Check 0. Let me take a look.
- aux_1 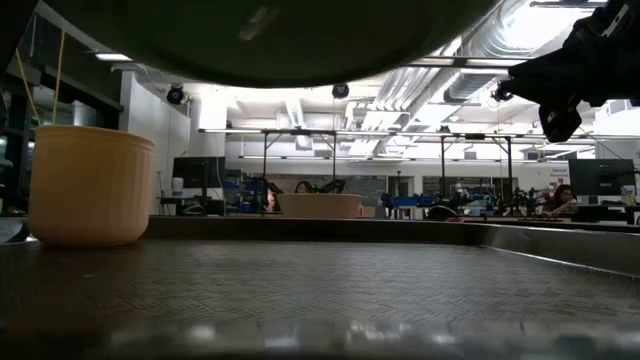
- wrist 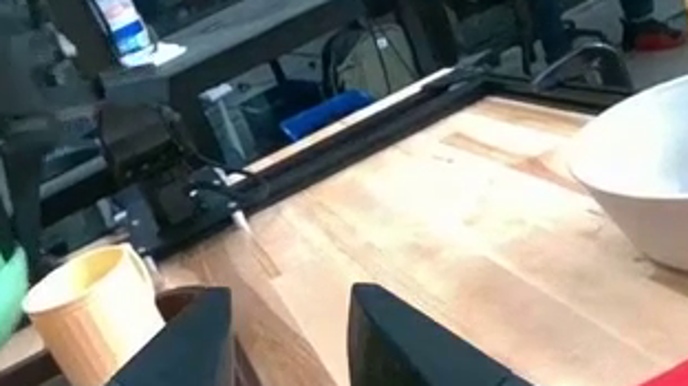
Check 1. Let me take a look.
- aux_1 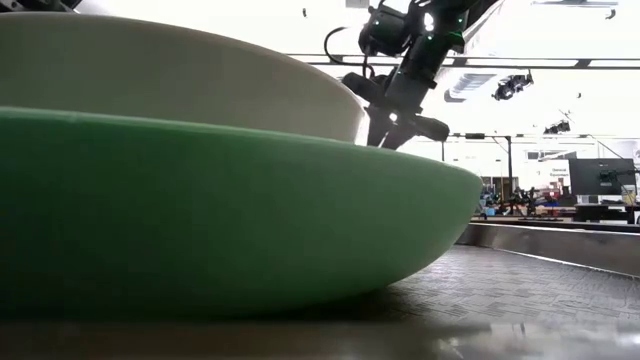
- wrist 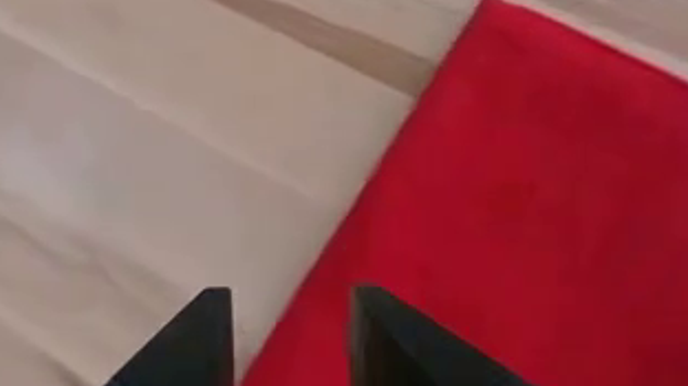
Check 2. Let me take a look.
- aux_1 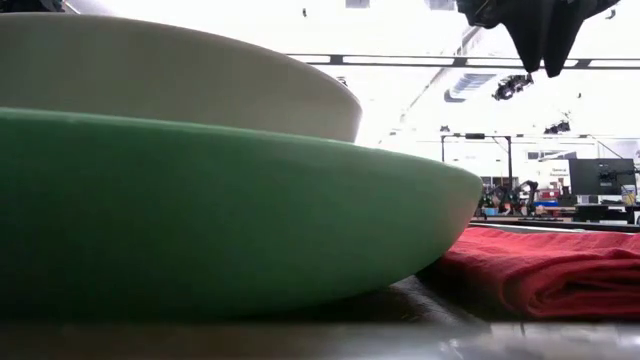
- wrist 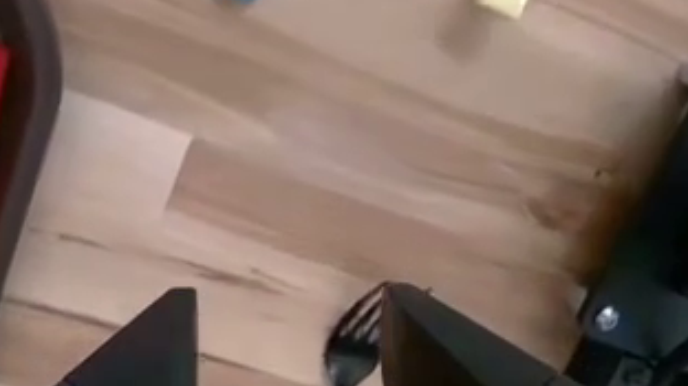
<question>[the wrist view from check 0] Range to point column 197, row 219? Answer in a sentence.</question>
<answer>From the lens, point column 197, row 219 is about 0.777 m away.</answer>
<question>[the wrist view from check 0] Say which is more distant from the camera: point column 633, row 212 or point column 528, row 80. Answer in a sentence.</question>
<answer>Depth comparison of point column 633, row 212 and point column 528, row 80: the farther is point column 528, row 80.</answer>
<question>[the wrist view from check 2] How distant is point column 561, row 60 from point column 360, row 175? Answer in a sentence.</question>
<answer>The vector from point column 360, row 175 to point column 561, row 60 has a length of 0.094 m.</answer>
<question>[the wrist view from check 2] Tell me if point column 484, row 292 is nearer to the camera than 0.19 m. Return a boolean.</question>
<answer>false</answer>
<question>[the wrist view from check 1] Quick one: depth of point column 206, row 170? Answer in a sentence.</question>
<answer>Point column 206, row 170 appears at a camera distance of 0.238 m.</answer>
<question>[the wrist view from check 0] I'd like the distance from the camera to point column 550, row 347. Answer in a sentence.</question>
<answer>Seen from the camera, point column 550, row 347 lies at a depth of 0.412 m.</answer>
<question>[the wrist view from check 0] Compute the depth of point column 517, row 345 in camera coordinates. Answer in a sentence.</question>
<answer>As far as I can tell, point column 517, row 345 is 0.424 m from the camera.</answer>
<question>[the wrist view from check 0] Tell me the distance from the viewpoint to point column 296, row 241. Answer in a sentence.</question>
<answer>Point column 296, row 241 lies at roughly 0.683 m from the camera.</answer>
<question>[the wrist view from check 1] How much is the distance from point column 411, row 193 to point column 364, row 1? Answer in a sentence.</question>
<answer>The actual distance between point column 411, row 193 and point column 364, row 1 is close to 0.067 m.</answer>
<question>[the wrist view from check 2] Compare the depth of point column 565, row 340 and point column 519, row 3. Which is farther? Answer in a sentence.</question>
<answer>Comparing point column 565, row 340 with point column 519, row 3, the object at greater depth is point column 565, row 340.</answer>
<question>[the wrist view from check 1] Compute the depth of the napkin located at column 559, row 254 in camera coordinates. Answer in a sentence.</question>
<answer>The napkin located at column 559, row 254 is at a depth of 0.217 m.</answer>
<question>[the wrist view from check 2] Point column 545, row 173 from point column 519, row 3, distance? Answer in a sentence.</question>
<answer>The distance from point column 545, row 173 to point column 519, row 3 is 0.077 m.</answer>
